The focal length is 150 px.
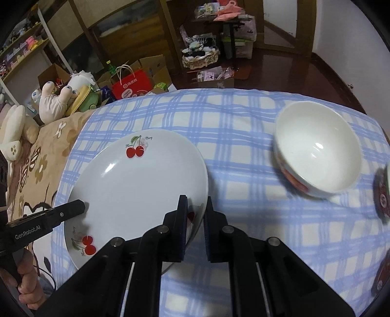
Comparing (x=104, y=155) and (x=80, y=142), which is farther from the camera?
(x=80, y=142)

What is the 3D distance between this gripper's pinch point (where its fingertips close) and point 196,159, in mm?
39

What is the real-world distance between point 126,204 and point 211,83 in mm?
929

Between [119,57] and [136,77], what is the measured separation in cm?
61.3

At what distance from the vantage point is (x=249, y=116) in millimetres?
231

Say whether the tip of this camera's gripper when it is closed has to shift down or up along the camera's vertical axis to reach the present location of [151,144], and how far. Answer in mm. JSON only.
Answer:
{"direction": "up", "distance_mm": 59}

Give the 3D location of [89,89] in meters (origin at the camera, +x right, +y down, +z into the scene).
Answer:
(-0.577, -0.398, 0.604)

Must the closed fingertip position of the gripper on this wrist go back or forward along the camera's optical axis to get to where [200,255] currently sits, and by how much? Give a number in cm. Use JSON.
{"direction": "forward", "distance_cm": 1.9}

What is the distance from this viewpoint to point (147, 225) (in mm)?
138

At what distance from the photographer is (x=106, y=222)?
5.79 inches

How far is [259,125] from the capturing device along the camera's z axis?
0.22 metres

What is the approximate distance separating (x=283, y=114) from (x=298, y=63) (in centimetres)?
169.5

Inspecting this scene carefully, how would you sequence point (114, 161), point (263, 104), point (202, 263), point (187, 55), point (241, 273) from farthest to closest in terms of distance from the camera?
point (187, 55)
point (263, 104)
point (114, 161)
point (202, 263)
point (241, 273)

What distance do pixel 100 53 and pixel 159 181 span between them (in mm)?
1499

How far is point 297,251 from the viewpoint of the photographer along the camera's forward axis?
12.0 centimetres

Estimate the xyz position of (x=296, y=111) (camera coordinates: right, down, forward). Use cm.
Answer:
(14.0, -6.9, 16.3)

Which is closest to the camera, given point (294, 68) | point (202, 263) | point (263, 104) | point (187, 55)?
point (202, 263)

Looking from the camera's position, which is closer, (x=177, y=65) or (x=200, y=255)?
(x=200, y=255)

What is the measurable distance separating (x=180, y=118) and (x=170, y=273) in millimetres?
237

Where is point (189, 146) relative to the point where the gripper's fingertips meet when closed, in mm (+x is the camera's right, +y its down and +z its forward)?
(-6, -52, 20)

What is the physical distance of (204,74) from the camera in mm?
890

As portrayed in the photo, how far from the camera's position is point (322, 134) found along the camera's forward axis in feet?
0.53

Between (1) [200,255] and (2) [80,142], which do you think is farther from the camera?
(2) [80,142]

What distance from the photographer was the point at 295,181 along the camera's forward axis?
0.14m

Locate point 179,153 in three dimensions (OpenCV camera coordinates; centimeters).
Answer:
(-1.6, -0.8, 15.9)

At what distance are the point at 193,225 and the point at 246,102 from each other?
0.23 meters

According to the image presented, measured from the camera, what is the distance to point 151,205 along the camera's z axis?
14.9 centimetres
